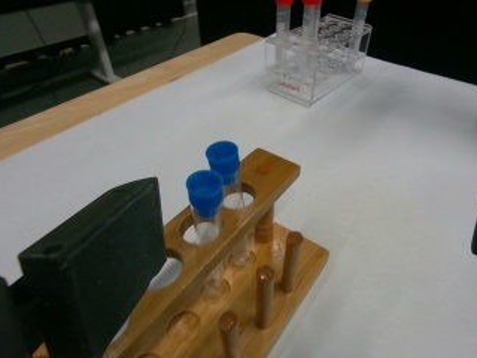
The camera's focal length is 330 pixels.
the blue cap near (204,182) real width: 0.014m.
estimated depth of the blue cap near (204,182): 0.148m.
longest extent of the blue cap near (204,182): 0.021m.
